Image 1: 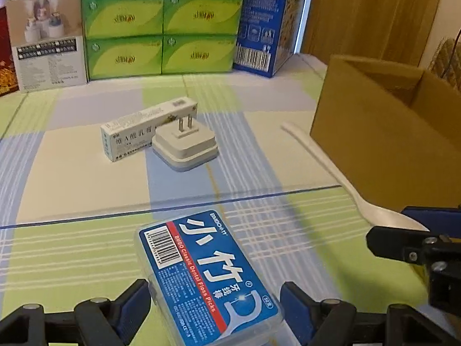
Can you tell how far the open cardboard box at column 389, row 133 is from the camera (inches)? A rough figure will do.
11
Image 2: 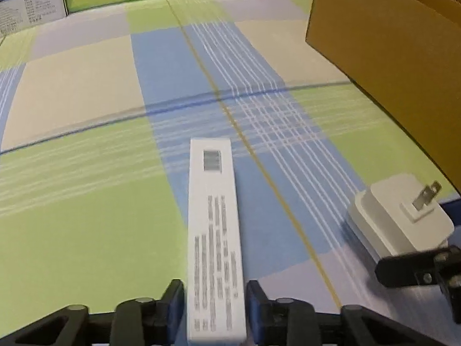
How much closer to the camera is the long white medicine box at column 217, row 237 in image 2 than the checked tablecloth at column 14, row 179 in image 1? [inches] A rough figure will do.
7
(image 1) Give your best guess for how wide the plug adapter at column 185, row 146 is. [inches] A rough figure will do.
3
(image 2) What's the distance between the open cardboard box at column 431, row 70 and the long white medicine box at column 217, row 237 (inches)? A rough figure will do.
10
